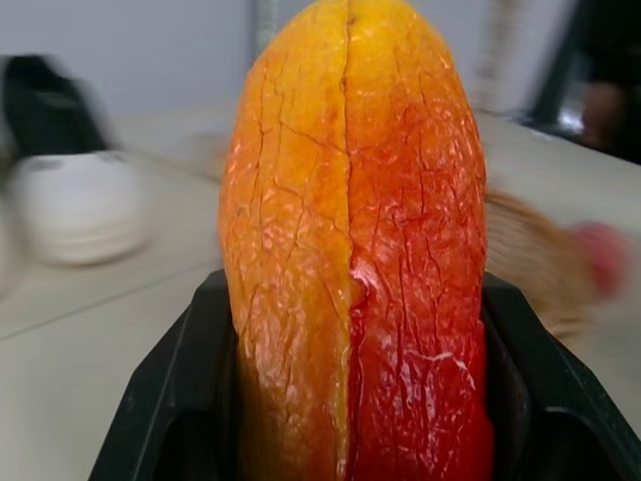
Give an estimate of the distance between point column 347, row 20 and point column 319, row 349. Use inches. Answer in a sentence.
The distance separating point column 347, row 20 and point column 319, row 349 is roughly 2.1 in.
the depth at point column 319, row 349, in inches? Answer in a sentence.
Seen from the camera, point column 319, row 349 lies at a depth of 2.3 in.
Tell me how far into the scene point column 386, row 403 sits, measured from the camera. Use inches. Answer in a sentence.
Point column 386, row 403 appears at a camera distance of 2.3 in.
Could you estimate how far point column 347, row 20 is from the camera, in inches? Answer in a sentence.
The z-distance from the camera to point column 347, row 20 is 3.0 in.
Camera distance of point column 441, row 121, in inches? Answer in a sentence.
Relative to the camera, point column 441, row 121 sits at a depth of 2.9 in.
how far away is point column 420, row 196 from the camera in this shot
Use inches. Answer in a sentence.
The camera is separated from point column 420, row 196 by 2.6 in.
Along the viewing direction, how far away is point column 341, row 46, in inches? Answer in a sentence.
The range from the camera to point column 341, row 46 is 2.9 in.
